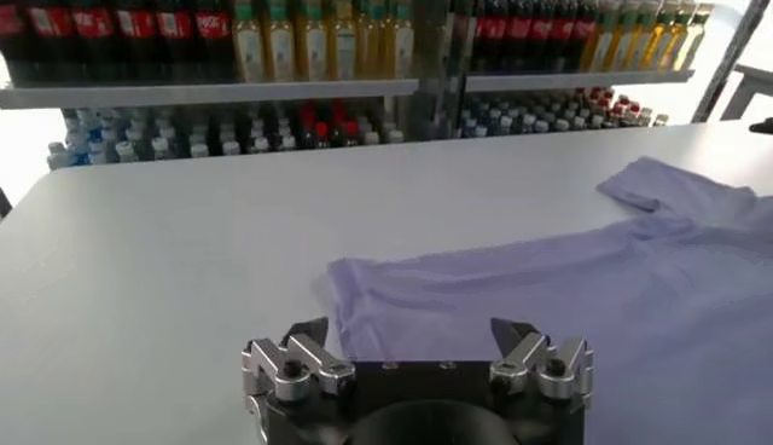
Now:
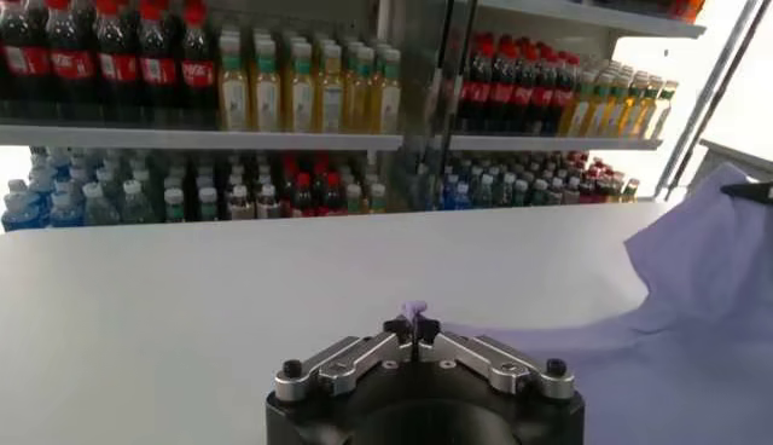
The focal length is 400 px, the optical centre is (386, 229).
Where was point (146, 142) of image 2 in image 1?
[169, 98]
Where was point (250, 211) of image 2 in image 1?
hidden
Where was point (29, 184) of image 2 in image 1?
[67, 147]
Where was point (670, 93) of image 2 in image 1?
[704, 17]
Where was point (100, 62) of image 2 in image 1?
[119, 19]
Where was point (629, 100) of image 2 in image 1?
[658, 28]
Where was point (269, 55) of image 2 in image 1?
[281, 1]
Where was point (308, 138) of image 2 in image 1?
[324, 86]
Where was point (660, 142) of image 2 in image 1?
[691, 72]
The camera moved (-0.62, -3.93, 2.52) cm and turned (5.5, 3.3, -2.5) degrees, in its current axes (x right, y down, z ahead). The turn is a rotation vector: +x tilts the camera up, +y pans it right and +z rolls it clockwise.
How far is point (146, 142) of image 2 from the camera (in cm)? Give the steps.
Same point in image 1: (169, 98)
Lens distortion: small
With the camera's turn undone = (169, 98) rotated by (-5.5, -3.3, 2.5) degrees = (150, 126)
Parallax in y = 126 - 142 = -16 px
Pixels from centre = 126 - 229 = -103 px
Depth = (focal length · move down - pixels from centre · move ahead) / parallax = (400 · (-3.93) - (-103) · 2.52) / (-16) = (-1572 - (-259.56)) / (-16) = -1312.44 / (-16) = 82.0 cm
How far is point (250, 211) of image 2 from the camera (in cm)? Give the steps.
Same point in image 1: hidden, so can't triangulate
Depth ≈ 96.9 cm
